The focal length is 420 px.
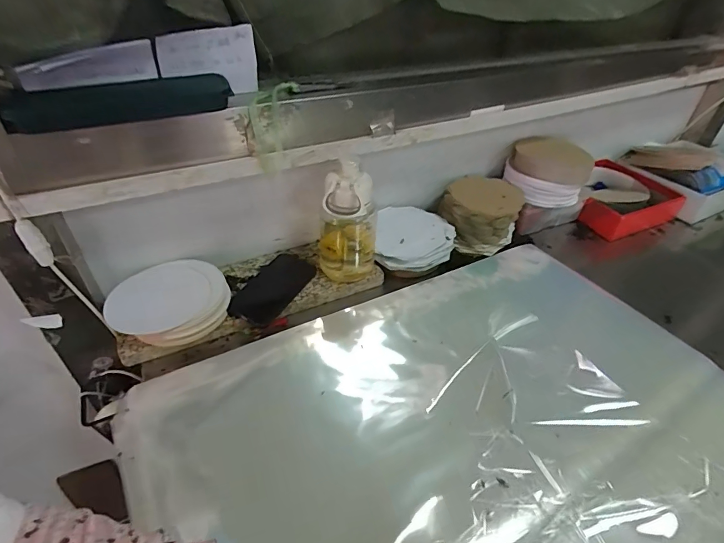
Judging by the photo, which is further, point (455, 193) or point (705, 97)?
point (705, 97)

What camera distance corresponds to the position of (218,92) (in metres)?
0.482

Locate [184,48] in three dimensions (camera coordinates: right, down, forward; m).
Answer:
(-0.203, -0.256, 0.482)

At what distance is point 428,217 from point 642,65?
558 millimetres

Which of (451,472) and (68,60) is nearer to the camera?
(68,60)

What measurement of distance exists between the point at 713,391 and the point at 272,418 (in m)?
0.586

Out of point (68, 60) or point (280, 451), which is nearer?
point (68, 60)

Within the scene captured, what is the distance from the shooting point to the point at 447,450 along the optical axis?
1.755 feet

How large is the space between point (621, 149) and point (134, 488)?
4.010 ft

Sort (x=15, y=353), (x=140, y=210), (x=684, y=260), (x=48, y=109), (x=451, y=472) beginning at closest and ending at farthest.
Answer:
(x=48, y=109) < (x=451, y=472) < (x=140, y=210) < (x=15, y=353) < (x=684, y=260)

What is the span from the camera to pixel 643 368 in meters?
0.594

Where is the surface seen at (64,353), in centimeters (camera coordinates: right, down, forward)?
(-43.7, 12.0, 61.5)

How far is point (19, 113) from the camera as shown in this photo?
16.14 inches

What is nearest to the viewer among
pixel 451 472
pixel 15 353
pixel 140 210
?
pixel 451 472

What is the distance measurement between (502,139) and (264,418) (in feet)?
2.170

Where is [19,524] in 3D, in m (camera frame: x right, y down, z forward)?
(-0.225, 0.167, 0.276)

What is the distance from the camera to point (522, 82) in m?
0.725

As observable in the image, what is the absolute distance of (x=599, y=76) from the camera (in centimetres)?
81.5

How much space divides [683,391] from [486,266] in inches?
12.78

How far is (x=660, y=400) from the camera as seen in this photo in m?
0.553

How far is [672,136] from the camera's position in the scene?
112.5 centimetres

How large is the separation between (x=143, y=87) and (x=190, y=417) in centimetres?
40.8

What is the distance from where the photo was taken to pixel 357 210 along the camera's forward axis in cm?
60.2
